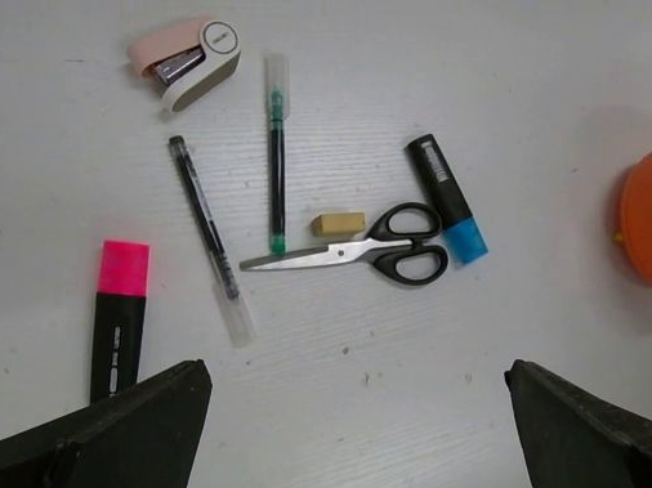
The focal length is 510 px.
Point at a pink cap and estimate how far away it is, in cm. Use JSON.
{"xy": [124, 267], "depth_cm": 30.1}
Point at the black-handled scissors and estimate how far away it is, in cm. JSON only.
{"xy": [384, 247], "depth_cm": 37.9}
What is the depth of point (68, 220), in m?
0.30
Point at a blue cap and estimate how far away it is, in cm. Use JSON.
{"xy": [465, 238], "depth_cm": 39.7}
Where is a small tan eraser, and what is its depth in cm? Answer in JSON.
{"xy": [344, 224], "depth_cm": 35.0}
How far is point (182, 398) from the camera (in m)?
0.13
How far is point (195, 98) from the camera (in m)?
0.33
